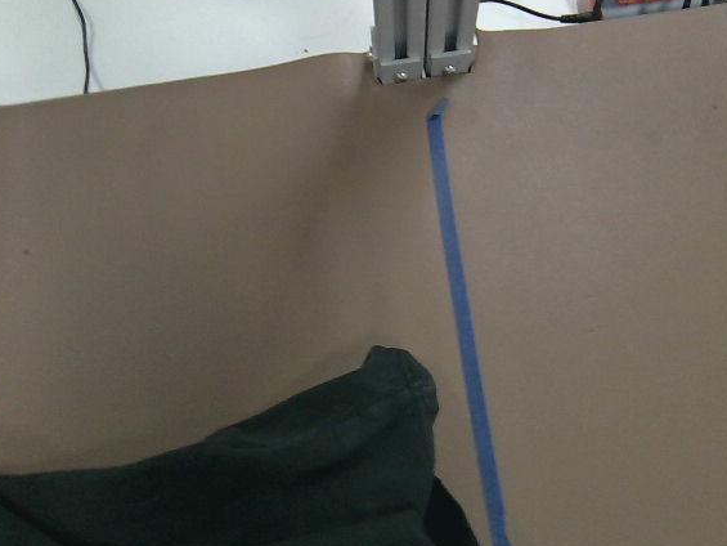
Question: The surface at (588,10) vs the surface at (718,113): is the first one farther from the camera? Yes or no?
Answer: yes

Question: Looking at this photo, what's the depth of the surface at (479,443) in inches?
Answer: 13.4in

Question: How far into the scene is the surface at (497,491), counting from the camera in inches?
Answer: 13.1in

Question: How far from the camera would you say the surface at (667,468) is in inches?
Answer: 12.9in

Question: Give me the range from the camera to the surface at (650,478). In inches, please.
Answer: 12.9in

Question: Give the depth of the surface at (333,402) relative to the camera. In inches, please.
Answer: 13.8in

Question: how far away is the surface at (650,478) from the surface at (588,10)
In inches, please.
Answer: 15.9in

